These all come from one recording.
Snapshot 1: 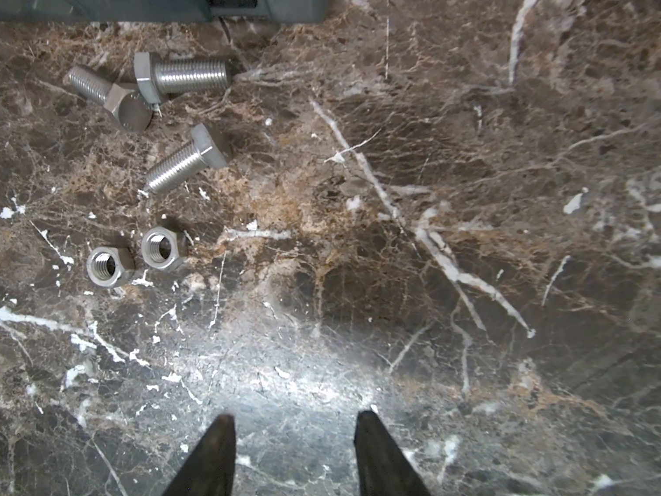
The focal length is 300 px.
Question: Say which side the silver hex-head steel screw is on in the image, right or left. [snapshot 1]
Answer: Left

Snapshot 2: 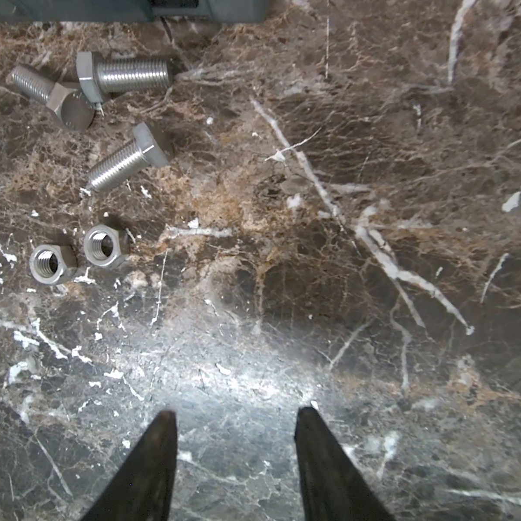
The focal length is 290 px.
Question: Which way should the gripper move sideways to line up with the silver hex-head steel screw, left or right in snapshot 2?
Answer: Left

